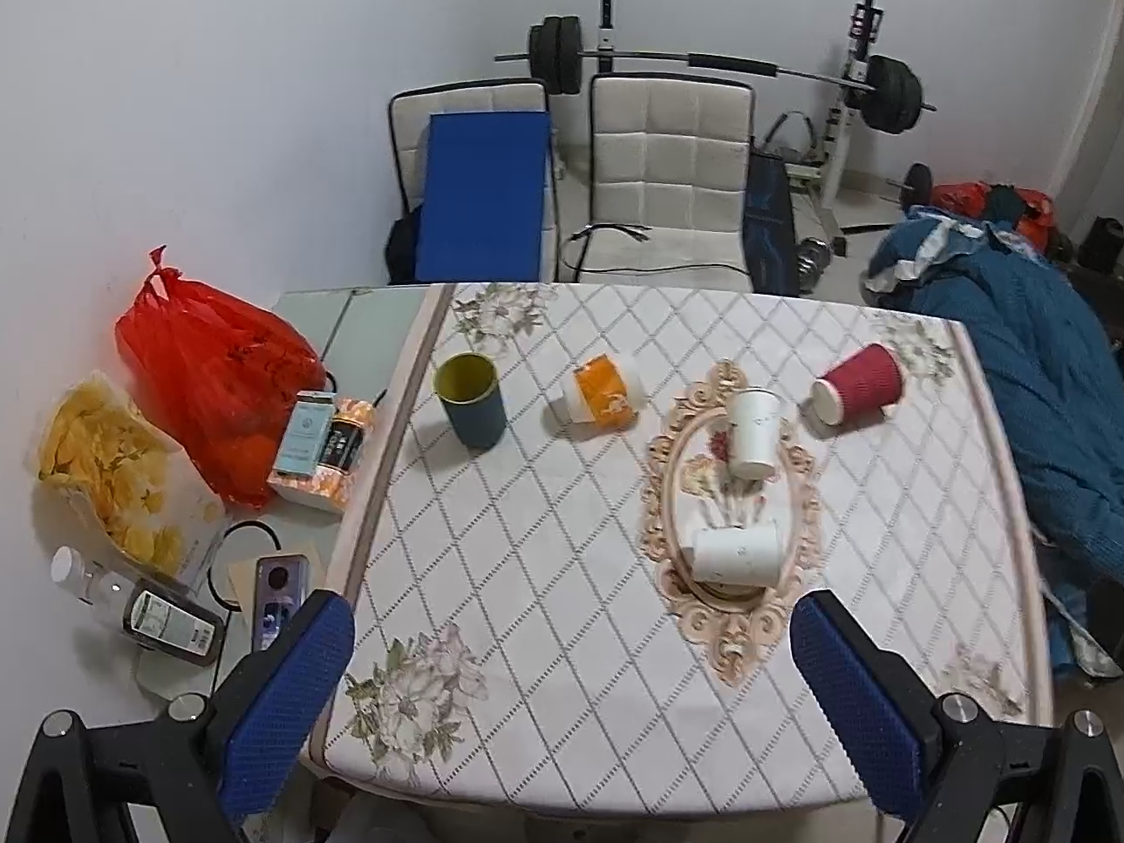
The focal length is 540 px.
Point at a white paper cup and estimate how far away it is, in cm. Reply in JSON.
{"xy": [756, 413], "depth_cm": 57.5}
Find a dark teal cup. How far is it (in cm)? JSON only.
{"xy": [466, 382], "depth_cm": 59.5}
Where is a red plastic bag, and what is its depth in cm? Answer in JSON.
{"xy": [218, 366], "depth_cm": 53.4}
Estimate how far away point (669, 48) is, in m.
1.713
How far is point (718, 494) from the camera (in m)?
0.594
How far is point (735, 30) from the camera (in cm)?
160.3
